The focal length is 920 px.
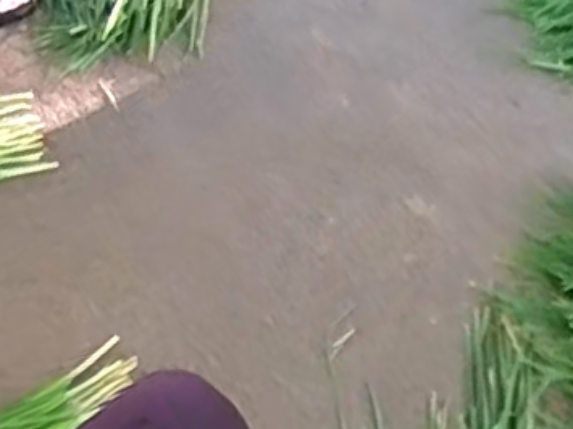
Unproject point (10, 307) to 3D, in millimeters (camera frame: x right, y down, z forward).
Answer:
(-303, 101, 997)

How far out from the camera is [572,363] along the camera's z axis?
1.014 metres

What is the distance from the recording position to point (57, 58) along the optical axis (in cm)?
123.5

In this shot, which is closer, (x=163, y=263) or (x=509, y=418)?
(x=509, y=418)

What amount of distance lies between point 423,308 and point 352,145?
0.259 m

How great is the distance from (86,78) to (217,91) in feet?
0.584

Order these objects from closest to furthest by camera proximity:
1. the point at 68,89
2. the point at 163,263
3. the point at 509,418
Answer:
the point at 509,418
the point at 163,263
the point at 68,89

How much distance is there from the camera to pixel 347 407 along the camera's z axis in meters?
0.978

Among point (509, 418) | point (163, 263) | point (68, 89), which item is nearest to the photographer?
point (509, 418)

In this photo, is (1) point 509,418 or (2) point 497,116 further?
(2) point 497,116

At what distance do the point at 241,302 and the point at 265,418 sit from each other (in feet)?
0.467

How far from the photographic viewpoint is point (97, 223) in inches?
42.54

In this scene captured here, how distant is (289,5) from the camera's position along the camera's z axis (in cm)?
136.2

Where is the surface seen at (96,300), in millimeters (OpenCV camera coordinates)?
(-213, 96, 1020)

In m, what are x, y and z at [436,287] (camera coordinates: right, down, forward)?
(0.172, 0.084, 1.086)

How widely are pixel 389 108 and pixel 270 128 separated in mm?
166

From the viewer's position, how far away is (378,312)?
106.1 cm

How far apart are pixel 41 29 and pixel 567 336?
31.07 inches

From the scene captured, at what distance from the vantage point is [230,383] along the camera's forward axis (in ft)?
3.268

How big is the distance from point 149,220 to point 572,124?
58.6cm

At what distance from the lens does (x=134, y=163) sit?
1155mm

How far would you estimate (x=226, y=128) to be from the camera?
1.214 m
